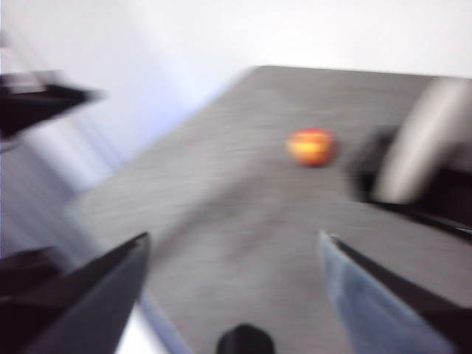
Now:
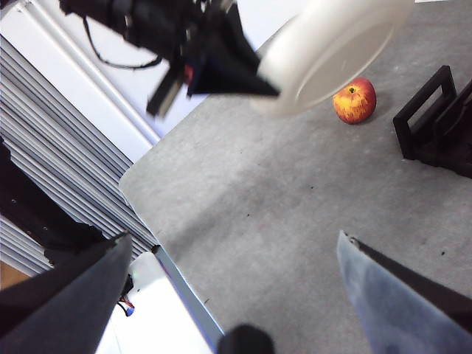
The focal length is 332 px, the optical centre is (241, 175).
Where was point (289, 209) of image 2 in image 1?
[251, 240]
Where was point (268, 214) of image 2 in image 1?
[231, 244]
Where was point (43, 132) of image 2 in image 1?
out of view
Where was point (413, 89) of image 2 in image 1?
[360, 142]
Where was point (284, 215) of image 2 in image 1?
[246, 245]
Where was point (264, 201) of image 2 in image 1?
[227, 232]
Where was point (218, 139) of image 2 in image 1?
[183, 171]
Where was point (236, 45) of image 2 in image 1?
moved
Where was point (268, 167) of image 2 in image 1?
[232, 200]
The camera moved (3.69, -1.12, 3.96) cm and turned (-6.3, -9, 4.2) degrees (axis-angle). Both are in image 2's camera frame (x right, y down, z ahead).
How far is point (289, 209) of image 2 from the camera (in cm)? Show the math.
Match in image 1: (251, 240)
Lens distortion: small
With the camera's turn undone = (251, 240) rotated by (6.3, 9, -4.2) degrees = (307, 201)
Shift in x = 307 - 289 = 18 px
Pixels from centre = 307 - 241 = 66 px
Depth = (focal length * move right - pixels from centre * move ahead) / shift = (332 * 3.69 - 66 * 3.96) / 18 = (1225.08 - 261.36) / 18 = 963.72 / 18 = 53.5 cm
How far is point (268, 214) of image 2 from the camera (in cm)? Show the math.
Match in image 1: (231, 244)
Lens distortion: small
With the camera's turn undone = (231, 244) rotated by (6.3, 9, -4.2) degrees = (287, 206)
Shift in x = 287 - 268 = 19 px
Pixels from centre = 287 - 241 = 46 px
Depth = (focal length * move right - pixels from centre * move ahead) / shift = (332 * 3.69 - 46 * 3.96) / 19 = (1225.08 - 182.16) / 19 = 1042.92 / 19 = 54.9 cm
